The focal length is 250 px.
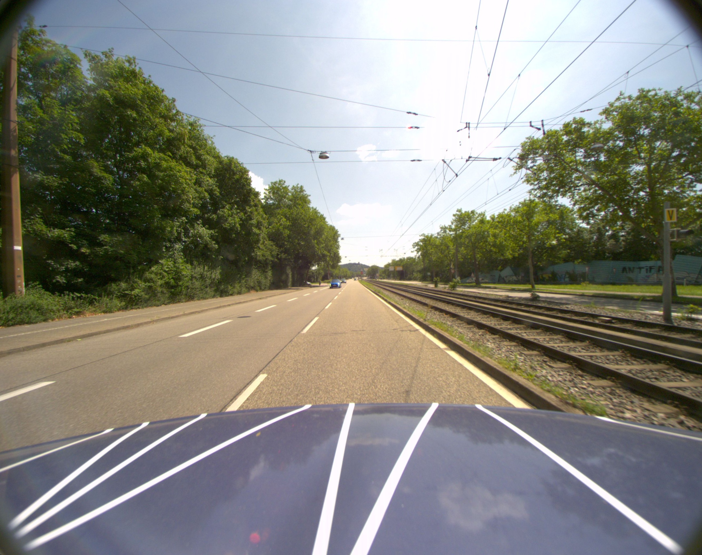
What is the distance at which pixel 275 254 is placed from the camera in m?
33.6

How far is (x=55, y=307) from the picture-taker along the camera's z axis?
401 inches

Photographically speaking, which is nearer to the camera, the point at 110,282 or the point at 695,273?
the point at 110,282

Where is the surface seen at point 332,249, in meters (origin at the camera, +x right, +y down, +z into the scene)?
(-4.64, -7.25, 57.97)

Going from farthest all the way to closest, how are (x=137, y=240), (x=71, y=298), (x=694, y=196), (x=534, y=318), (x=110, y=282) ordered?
(x=694, y=196) → (x=137, y=240) → (x=110, y=282) → (x=71, y=298) → (x=534, y=318)

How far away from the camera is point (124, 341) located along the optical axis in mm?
7730

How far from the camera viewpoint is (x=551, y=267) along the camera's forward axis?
50.9m

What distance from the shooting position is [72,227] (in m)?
13.1

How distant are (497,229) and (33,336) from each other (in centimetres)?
3755

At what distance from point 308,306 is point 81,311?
10.2 m

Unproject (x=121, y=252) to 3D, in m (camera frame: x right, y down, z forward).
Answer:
(-12.34, -1.50, 13.17)

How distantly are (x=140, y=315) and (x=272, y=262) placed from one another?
23109 millimetres

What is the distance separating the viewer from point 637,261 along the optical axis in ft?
131

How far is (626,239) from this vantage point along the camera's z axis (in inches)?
1672

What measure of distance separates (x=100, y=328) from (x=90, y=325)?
1198mm

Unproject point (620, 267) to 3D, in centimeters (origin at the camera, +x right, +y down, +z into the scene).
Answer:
(4534, -214, 4171)

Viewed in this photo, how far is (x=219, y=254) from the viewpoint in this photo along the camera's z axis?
22113mm

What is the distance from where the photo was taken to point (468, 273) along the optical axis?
71.1 meters

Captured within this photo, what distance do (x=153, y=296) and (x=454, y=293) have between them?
74.2 ft

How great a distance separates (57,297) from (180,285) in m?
5.26

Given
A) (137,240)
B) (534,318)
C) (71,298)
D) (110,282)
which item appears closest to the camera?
(534,318)

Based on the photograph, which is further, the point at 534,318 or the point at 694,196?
the point at 694,196

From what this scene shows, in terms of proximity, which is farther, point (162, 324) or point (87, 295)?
point (87, 295)
